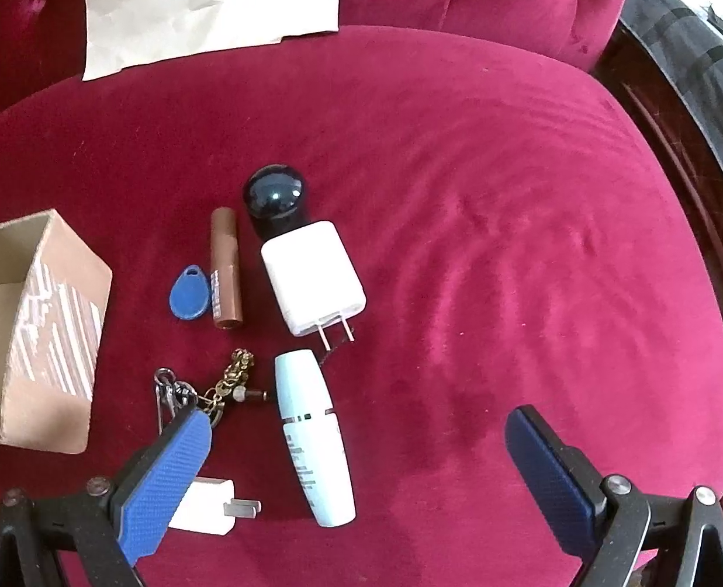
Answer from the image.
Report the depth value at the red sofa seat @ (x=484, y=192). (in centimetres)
25.0cm.
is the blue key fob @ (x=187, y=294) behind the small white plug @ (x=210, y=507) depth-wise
Yep.
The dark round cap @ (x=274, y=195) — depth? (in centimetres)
Approximately 18.9cm.
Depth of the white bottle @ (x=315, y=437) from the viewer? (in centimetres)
It's 15.8cm away.
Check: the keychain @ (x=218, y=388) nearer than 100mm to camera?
Nope.
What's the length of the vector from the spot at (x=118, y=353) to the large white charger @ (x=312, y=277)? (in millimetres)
About 131mm, straight-line.
